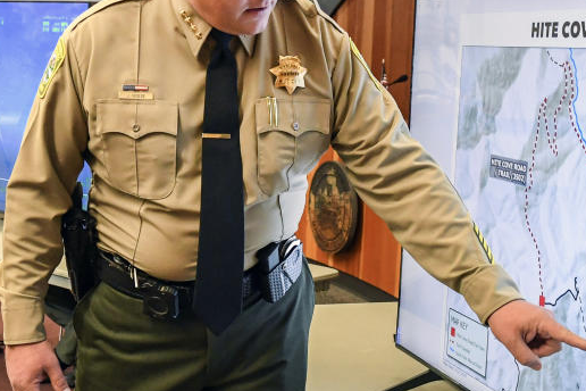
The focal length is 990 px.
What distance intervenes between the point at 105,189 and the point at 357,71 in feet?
1.61

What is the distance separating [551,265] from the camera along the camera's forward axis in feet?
5.81

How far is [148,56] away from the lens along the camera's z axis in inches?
66.0

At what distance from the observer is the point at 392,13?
6.27 meters

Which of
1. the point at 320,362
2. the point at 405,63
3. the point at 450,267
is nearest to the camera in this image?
the point at 450,267

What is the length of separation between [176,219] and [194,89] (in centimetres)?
22

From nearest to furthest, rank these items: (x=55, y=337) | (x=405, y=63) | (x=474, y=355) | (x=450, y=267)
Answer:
(x=450, y=267)
(x=474, y=355)
(x=55, y=337)
(x=405, y=63)

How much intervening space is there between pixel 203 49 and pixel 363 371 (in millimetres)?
1008

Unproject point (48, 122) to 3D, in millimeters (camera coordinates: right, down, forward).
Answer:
(-415, -124, 1682)

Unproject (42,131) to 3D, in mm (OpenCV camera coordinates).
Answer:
(-422, -108, 1672)

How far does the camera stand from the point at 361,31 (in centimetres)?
650

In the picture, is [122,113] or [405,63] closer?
[122,113]

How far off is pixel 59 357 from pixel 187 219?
150 centimetres

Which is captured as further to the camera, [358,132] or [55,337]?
[55,337]

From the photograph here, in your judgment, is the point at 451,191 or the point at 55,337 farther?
the point at 55,337

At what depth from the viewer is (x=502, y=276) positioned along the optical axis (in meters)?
1.54

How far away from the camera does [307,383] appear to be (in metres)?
2.28

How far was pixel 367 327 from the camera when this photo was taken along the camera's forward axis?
8.90 ft

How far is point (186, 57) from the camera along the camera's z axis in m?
1.68

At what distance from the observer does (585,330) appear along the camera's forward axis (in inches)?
66.2

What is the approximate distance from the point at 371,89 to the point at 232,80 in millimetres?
278

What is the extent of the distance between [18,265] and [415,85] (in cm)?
101

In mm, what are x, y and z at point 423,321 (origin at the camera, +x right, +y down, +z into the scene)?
(290, 280, 2219)
